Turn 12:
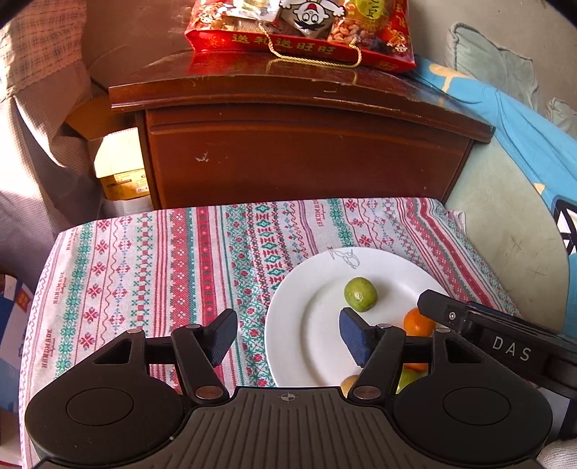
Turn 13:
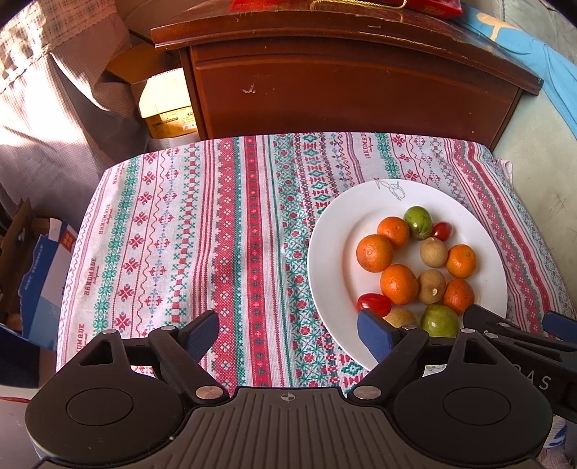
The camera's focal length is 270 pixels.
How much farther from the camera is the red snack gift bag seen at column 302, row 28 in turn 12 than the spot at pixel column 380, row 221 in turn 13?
76 millimeters

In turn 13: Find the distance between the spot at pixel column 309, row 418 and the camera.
51 millimeters

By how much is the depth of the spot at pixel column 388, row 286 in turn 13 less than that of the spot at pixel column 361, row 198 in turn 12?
168 millimeters

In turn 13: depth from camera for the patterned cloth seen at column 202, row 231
252 millimeters

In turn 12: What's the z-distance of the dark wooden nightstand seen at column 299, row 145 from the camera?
288 millimeters

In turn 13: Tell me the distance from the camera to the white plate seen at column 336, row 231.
237 millimeters

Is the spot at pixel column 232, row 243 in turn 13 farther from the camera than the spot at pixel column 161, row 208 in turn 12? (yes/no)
no

